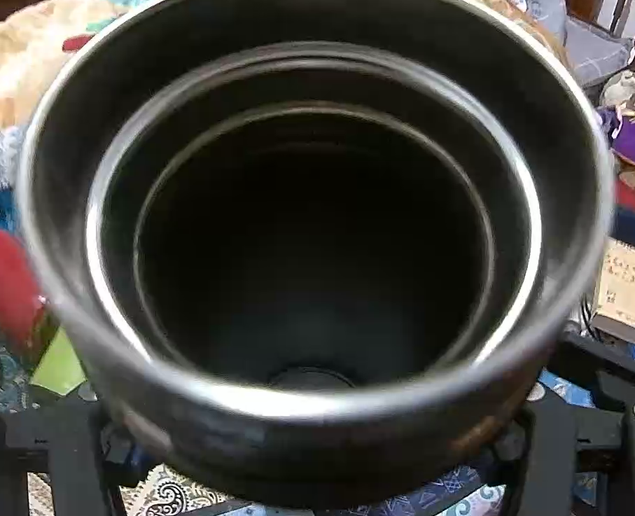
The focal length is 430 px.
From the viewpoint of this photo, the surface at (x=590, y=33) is 974 mm away.
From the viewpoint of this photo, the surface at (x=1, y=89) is 464 mm away.
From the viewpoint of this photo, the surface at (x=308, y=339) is 141 mm away.
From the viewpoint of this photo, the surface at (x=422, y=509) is 218 mm away.
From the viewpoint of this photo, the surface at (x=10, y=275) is 241 mm away.
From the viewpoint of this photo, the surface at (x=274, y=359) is 142 mm away.
